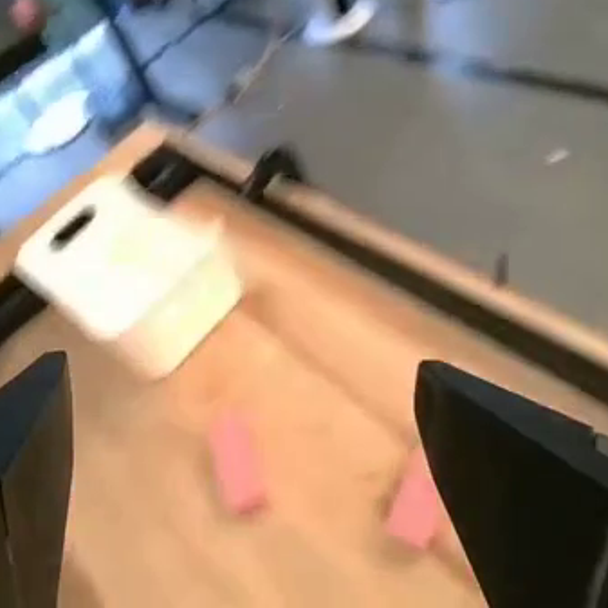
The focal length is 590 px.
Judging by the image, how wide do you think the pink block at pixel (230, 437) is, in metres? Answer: Approximately 0.034 metres.
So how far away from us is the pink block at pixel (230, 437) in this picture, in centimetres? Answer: It's 44.7 centimetres away.
